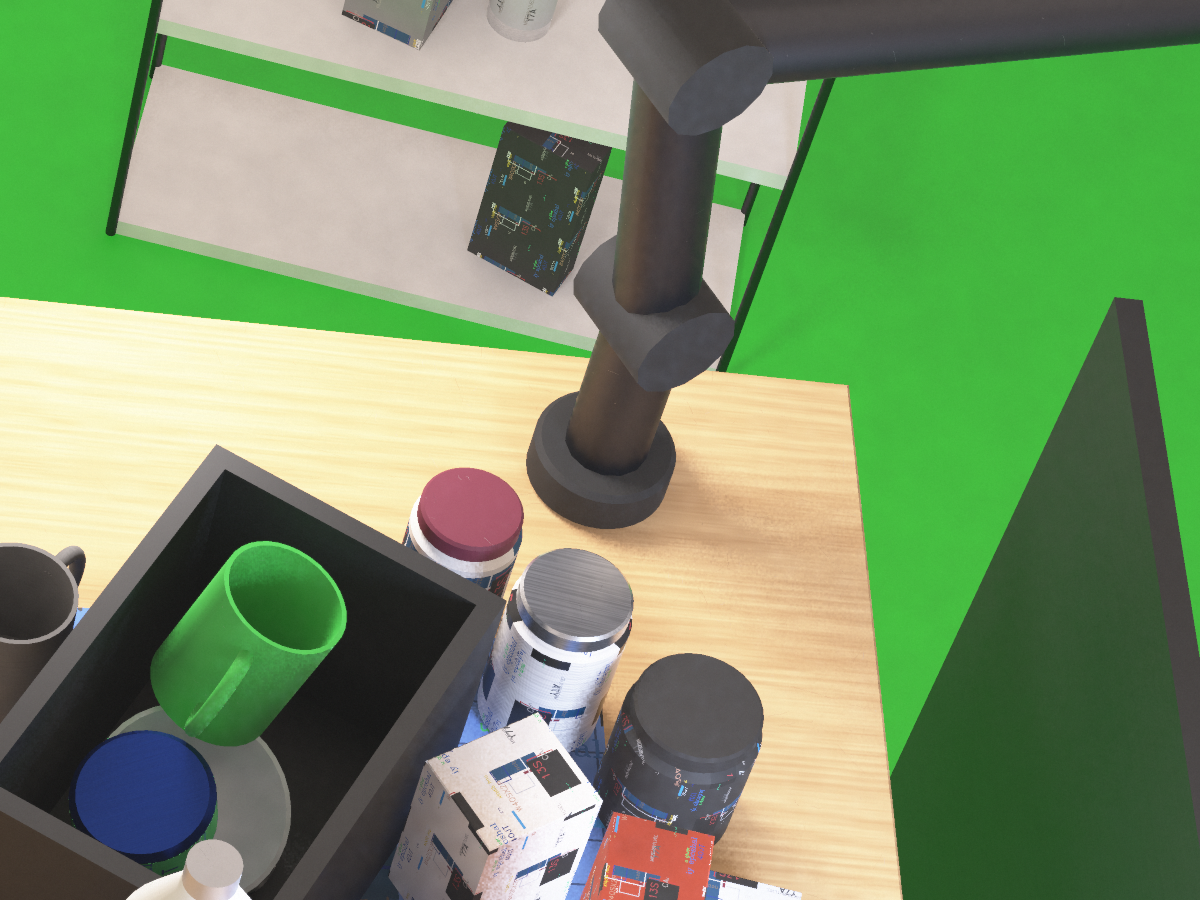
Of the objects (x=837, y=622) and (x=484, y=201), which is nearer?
(x=837, y=622)

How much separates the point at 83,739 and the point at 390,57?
1.297 m

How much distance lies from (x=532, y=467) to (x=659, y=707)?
0.276m

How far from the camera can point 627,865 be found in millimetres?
2465

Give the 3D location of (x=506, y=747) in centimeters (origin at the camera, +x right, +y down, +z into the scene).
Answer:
(-5.5, 17.6, 267.7)

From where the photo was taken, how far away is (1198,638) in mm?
4057

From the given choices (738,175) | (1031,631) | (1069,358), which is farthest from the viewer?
(1069,358)

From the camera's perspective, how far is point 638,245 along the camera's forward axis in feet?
9.070

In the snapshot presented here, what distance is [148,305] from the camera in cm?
403.4

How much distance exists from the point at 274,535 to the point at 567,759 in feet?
0.738

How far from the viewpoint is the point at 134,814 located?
2.594m

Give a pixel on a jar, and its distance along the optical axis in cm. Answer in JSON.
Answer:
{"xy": [558, 645], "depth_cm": 274.4}

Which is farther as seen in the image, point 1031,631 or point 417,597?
point 1031,631

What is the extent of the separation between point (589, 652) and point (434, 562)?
0.123 meters

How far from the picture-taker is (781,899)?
8.977ft

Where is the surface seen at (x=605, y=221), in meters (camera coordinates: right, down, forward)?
(0.005, -0.212, 4.194)

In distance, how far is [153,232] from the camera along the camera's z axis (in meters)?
4.071

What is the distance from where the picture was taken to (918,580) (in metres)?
4.029
